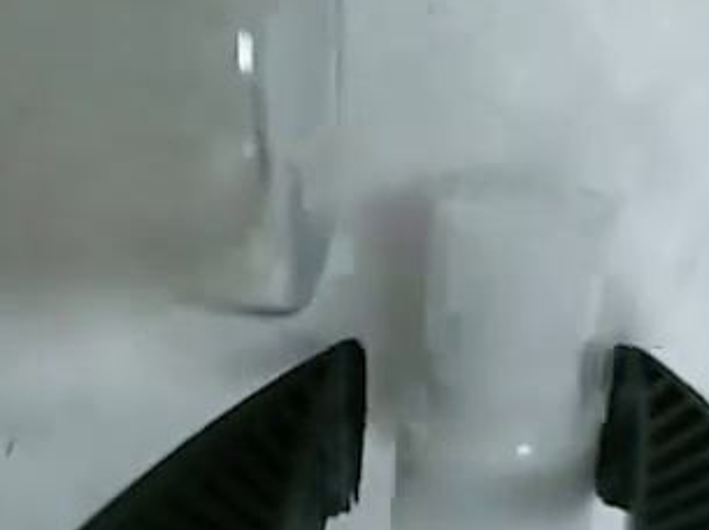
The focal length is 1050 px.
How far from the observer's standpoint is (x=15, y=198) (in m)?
0.121

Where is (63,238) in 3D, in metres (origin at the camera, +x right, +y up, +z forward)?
(-0.033, 0.003, 0.123)

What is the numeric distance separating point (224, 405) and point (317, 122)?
0.039 meters

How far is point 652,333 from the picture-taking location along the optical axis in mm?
120

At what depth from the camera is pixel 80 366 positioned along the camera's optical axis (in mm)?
130

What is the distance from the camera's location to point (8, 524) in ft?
0.462

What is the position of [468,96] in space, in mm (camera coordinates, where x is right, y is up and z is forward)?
(12, 18, 111)

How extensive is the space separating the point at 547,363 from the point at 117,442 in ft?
0.181

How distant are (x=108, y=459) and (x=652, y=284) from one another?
71 millimetres

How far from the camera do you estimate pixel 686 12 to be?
0.105m

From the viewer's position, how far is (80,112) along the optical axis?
116mm

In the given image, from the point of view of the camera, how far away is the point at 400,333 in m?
0.124

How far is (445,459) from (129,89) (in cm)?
5.4

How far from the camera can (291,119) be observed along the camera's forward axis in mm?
114

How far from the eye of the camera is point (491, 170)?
11.3 cm

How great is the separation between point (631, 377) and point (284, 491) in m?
0.041

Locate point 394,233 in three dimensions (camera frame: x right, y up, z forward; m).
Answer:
(0.004, 0.004, 0.118)

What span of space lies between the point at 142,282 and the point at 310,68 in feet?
0.107
